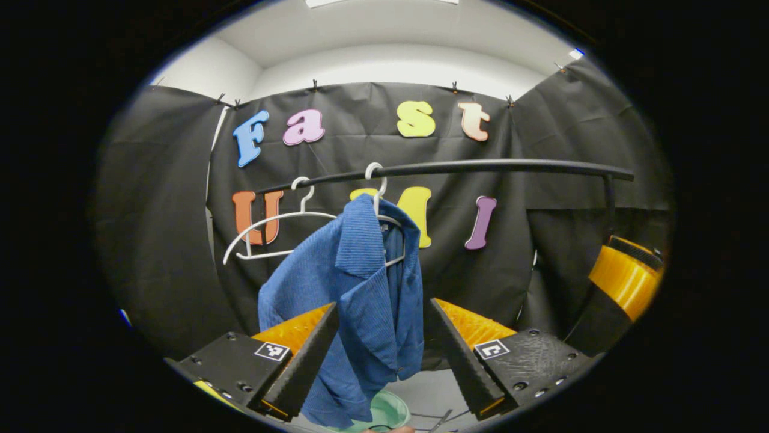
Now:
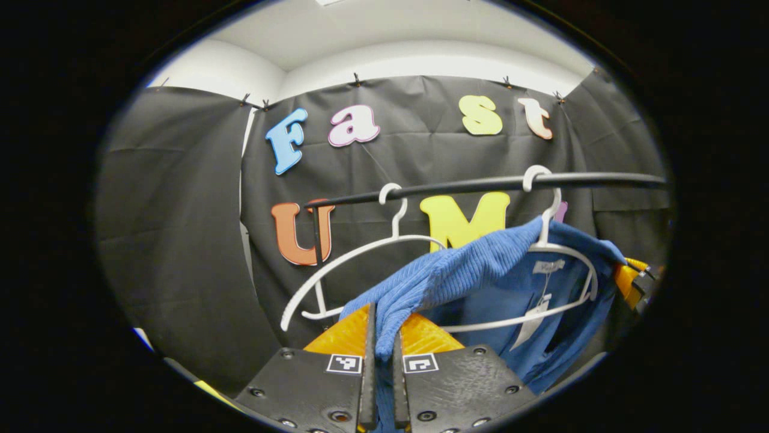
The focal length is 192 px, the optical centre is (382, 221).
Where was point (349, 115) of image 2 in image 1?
[302, 118]
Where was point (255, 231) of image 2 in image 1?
[218, 216]
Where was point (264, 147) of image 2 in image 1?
[231, 142]
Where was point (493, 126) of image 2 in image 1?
[425, 129]
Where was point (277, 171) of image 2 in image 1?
[240, 163]
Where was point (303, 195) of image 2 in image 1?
[258, 185]
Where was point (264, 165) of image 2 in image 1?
[229, 158]
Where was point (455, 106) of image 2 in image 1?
[393, 111]
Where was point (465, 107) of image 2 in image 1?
[402, 112]
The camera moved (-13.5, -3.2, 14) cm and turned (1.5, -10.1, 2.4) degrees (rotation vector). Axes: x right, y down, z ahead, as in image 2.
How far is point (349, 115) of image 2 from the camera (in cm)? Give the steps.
Same point in image 1: (302, 118)
Lens distortion: too large to triangulate
Depth by eye ~ 68.2 cm
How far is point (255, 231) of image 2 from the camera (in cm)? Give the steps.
Same point in image 1: (218, 216)
Lens distortion: too large to triangulate
Depth by eye ~ 74.7 cm
